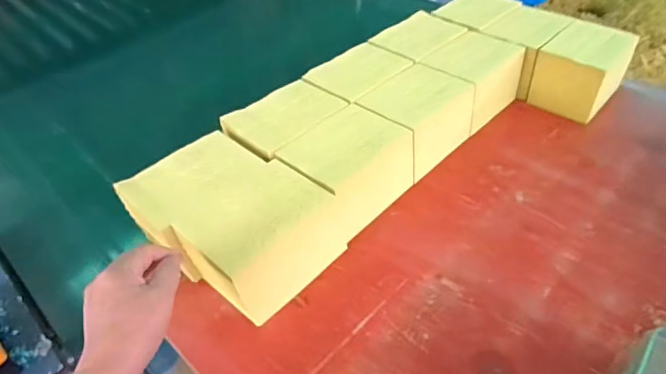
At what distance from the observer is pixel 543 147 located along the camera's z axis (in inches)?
28.86

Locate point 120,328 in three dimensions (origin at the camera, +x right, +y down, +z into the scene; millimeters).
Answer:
(-165, 110, 355)

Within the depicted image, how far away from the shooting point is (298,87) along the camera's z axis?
28.73 inches

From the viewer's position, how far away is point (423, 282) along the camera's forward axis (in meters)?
0.573

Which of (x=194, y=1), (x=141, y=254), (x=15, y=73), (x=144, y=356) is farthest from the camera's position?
(x=194, y=1)

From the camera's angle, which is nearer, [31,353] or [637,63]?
[31,353]

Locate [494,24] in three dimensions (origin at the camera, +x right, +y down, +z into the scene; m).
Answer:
(0.311, -0.313, 0.854)

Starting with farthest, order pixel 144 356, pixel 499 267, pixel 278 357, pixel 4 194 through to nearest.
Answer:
pixel 4 194 > pixel 499 267 > pixel 278 357 > pixel 144 356

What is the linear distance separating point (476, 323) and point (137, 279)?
0.375m

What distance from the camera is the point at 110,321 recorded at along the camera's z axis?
36.0 cm

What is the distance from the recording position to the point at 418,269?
1.941 ft

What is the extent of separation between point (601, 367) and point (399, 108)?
41.8cm

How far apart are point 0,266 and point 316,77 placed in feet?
1.709

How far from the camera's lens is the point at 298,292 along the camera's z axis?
577 mm

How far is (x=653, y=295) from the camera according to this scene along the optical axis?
1.751 ft

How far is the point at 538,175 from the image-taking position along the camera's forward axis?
69.0cm

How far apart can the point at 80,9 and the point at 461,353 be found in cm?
211.9

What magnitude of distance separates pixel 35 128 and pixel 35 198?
22.8cm

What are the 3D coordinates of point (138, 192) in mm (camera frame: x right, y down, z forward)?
(-245, 7, 579)

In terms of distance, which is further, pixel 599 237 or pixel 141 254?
pixel 599 237

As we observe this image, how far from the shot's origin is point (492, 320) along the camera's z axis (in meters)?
0.527

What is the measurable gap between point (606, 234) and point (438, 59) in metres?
0.387

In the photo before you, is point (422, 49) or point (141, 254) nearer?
point (141, 254)
